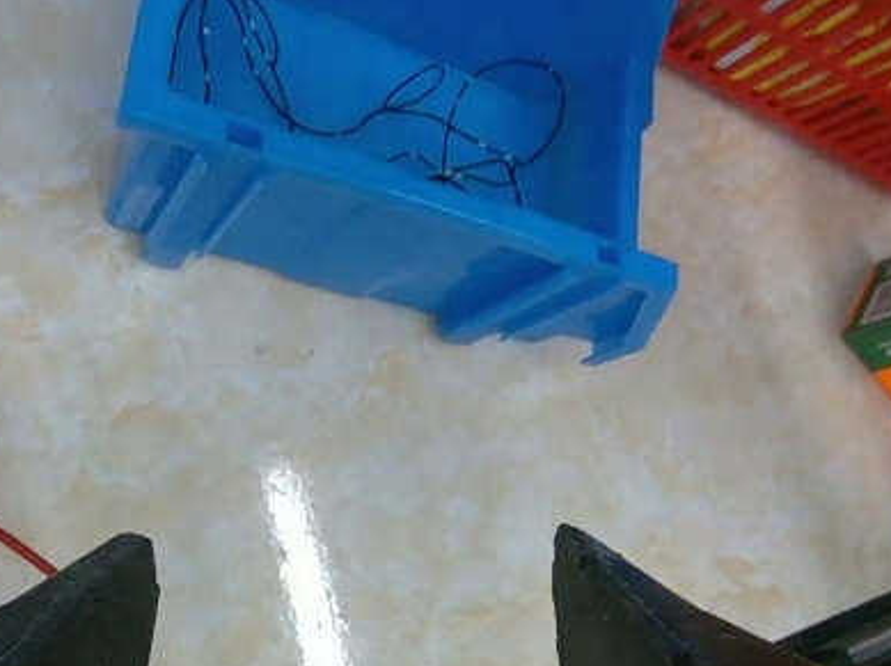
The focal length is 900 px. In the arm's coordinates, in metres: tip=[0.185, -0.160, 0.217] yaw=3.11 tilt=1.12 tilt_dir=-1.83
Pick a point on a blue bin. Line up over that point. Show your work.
Blue bin: pixel (285, 209)
Where the gripper would land: (122, 590)
Gap right in the image: about 0.036 m
Gap up in the image: about 0.128 m
Image right, in the arm's axes = (cos(yaw), sin(yaw)) = (cos(3.11), sin(3.11)) = (-1.000, 0.032)
Image up, in the arm's axes = (-sin(yaw), cos(yaw)) = (-0.032, -1.000)
Move = gap right * image right + gap up * image up = 0.036 * (-1.000, 0.032) + 0.128 * (-0.032, -1.000) = (-0.040, -0.127) m
Target = tip + move = (0.185, -0.160) + (-0.040, -0.127) = (0.145, -0.287) m
Length of the move = sqrt((-0.040)^2 + (-0.127)^2) = 0.133 m
Already lined up (within 0.02 m)? 0.133 >= 0.02, so no
